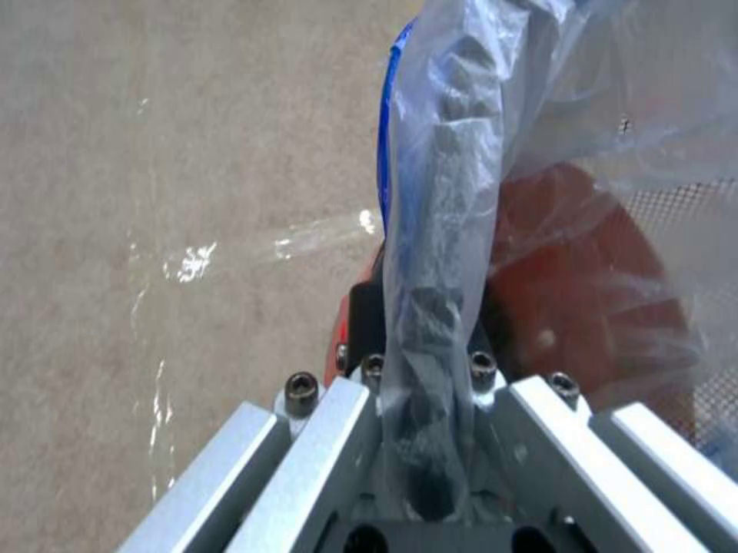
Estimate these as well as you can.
The point at 194,379 has a depth from the camera of 47.8 centimetres.
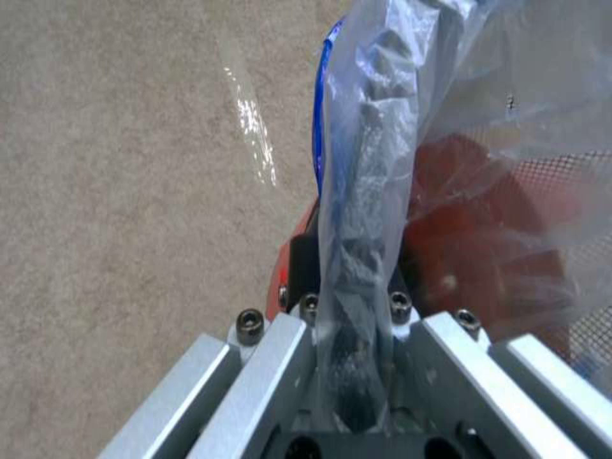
The point at 208,139 has a depth from the camera of 50.8 centimetres.
